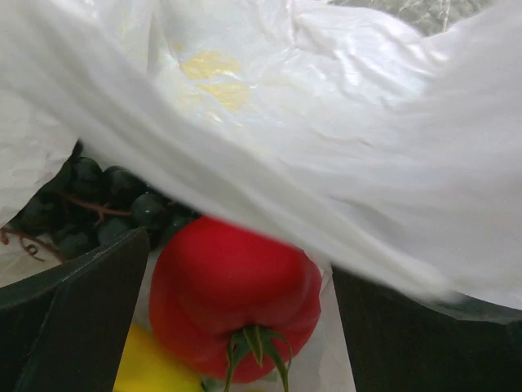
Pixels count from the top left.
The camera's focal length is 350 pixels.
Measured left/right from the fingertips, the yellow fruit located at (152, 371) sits 0.038 m to the left.
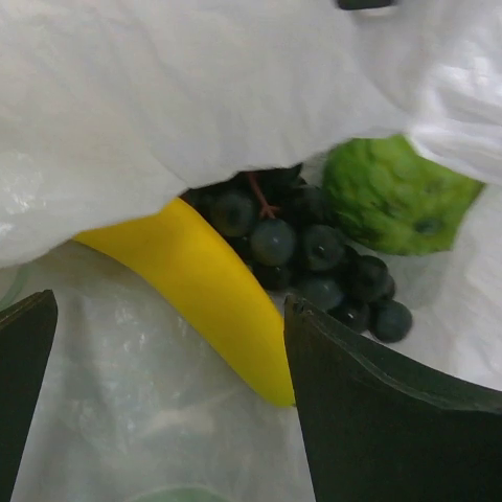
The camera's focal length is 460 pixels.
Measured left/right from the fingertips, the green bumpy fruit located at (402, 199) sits 0.087 m to the right.
